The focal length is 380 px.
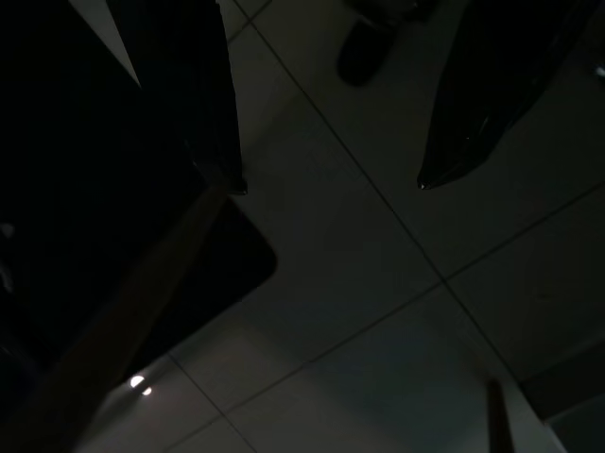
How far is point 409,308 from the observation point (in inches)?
29.69

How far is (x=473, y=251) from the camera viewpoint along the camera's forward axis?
700mm

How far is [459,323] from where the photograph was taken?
0.745 metres

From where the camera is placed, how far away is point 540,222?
2.203 feet

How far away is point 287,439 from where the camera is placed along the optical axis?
2.927 feet

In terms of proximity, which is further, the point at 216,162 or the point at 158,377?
the point at 158,377

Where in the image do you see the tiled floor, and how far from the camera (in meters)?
(377,312), 0.773 meters

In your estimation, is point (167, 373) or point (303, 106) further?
point (167, 373)

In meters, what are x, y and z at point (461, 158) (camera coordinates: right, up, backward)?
(0.037, 0.017, -0.087)

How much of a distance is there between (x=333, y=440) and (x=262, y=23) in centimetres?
88.5

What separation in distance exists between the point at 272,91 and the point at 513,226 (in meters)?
0.496

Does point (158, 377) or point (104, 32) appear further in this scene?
point (158, 377)

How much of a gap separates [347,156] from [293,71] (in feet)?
0.569

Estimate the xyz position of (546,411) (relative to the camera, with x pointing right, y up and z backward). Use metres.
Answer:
(0.448, -0.331, -0.677)

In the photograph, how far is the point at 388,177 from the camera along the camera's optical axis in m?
0.687

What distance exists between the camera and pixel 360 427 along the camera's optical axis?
2.817 feet

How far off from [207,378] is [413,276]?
522 millimetres

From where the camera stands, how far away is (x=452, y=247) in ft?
2.312
